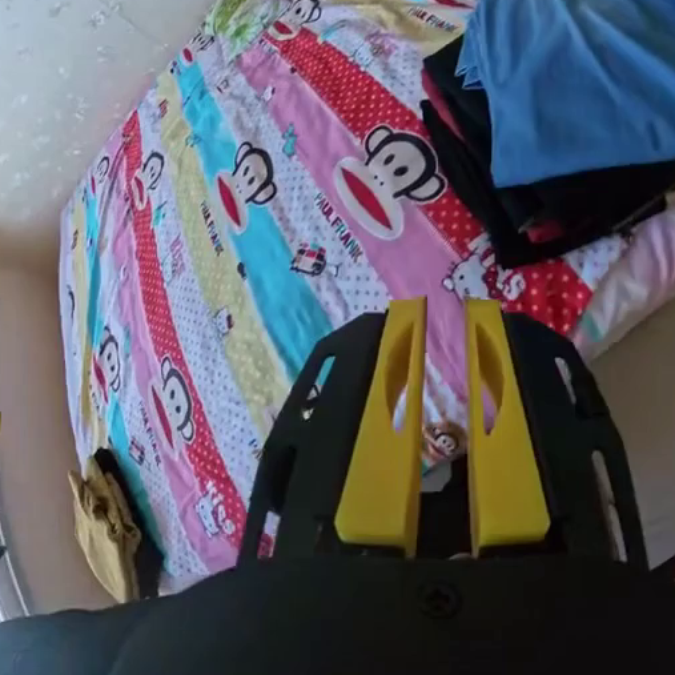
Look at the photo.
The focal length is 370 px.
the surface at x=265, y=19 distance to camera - 709 mm.
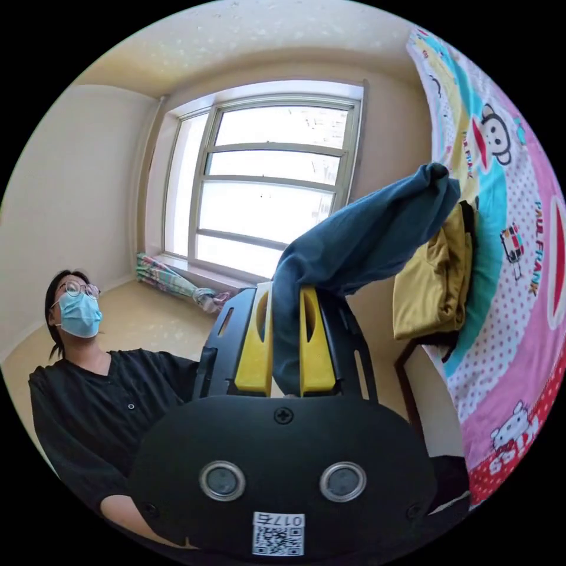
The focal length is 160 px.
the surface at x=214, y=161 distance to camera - 1004 mm.
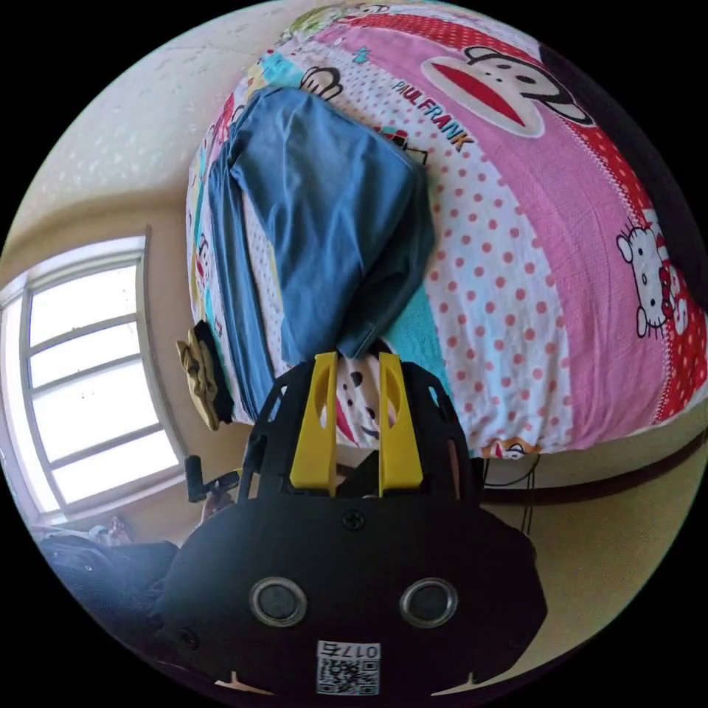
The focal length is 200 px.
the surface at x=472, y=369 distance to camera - 133 mm.
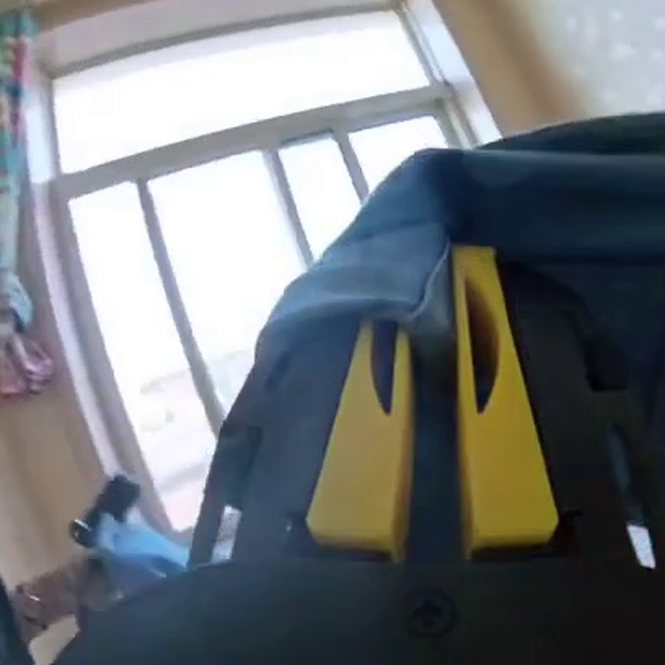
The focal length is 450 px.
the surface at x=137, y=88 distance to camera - 1453 mm.
